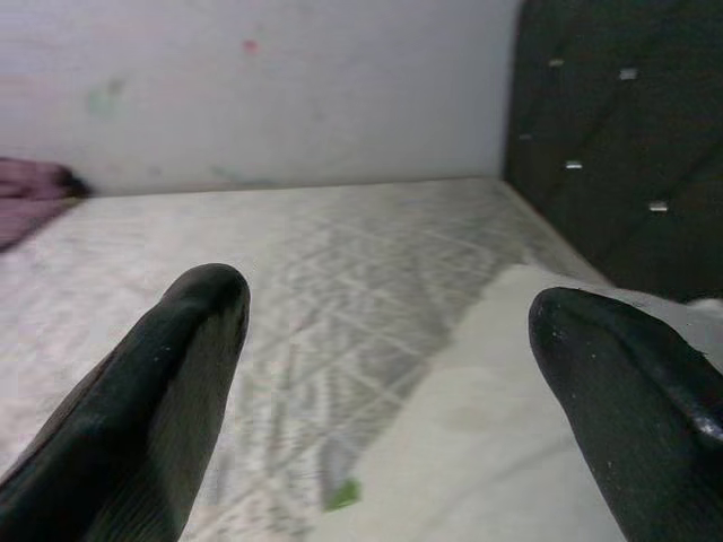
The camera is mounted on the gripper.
1. please estimate depth for the spot at pixel [671, 377]
A) 91 mm
B) 63 mm
C) 44 mm
D) 131 mm
B)
2. please estimate depth for the spot at pixel [531, 331]
A) 170 mm
B) 103 mm
B)
3. please estimate depth for the spot at pixel [398, 352]
A) 1400 mm
B) 684 mm
B)
4. please estimate depth for the spot at pixel [198, 363]
A) 74 mm
B) 108 mm
A)
5. please estimate depth for the spot at pixel [299, 451]
A) 341 mm
B) 536 mm
B)
6. please estimate depth for the spot at pixel [630, 226]
A) 730 mm
B) 74 mm
C) 158 mm
D) 340 mm
A)
